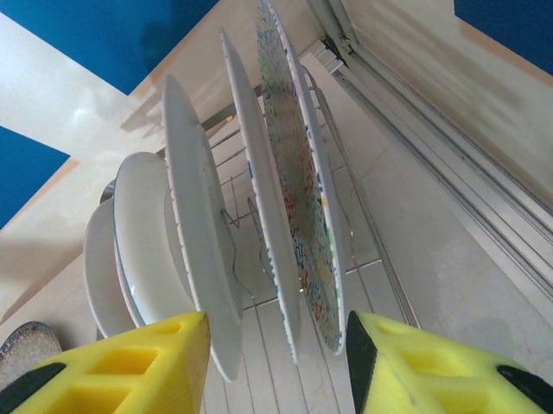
**Need the left-right offset of the rack at [378, 235] wrt the fingertips. I need it in inches.**
4.0 right

**if the hand moves 7 in straight ahead, does it still fall short of the rack at [378, 235]
Reply YES or NO.**
YES.

